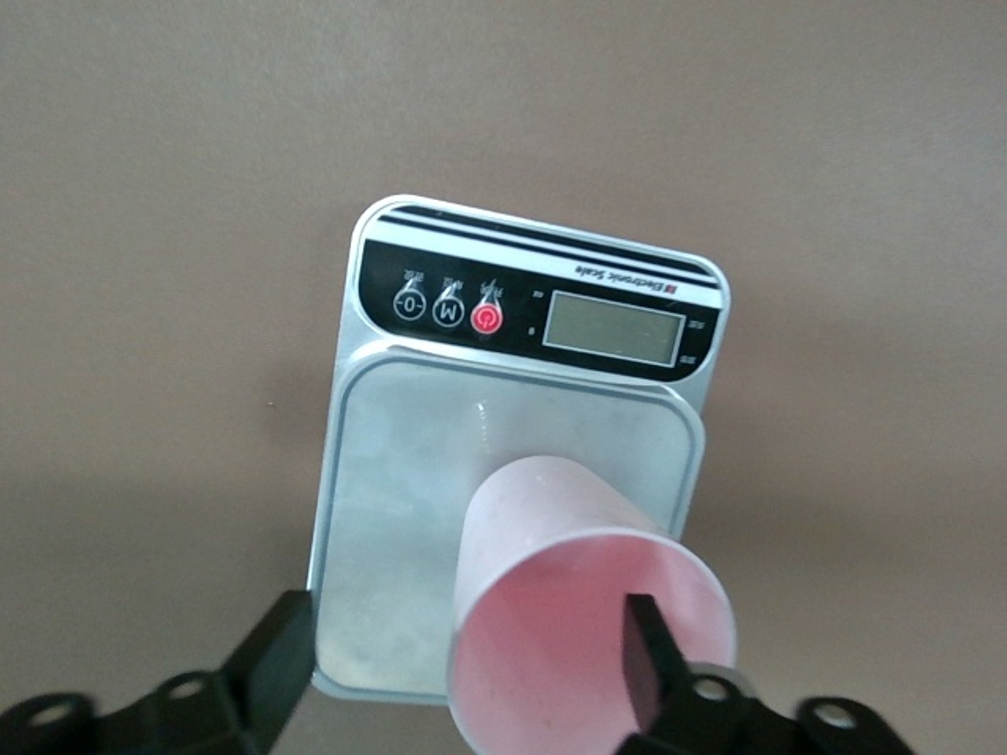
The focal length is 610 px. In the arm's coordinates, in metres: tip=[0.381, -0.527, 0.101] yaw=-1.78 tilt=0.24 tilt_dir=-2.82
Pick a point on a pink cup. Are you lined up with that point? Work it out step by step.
Pink cup: at (573, 606)
Going straight down, the gripper lands at: (468, 600)
Gap right in the image ~ 0.040 m
Gap up in the image ~ -0.036 m
Image right, in the arm's axes = (cos(yaw), sin(yaw)) = (cos(-1.78), sin(-1.78)) = (-0.208, -0.978)
Image up, in the arm's axes = (-sin(yaw), cos(yaw)) = (0.978, -0.208)
Move = gap right * image right + gap up * image up = 0.040 * (-0.208, -0.978) + (-0.036) * (0.978, -0.208) = (-0.044, -0.032) m
Target = tip + move = (0.381, -0.527) + (-0.044, -0.032) = (0.337, -0.559) m
Length of the move = sqrt((-0.044)**2 + (-0.032)**2) = 0.054 m
Lined up (within 0.02 m)? 0.054 >= 0.02, so no
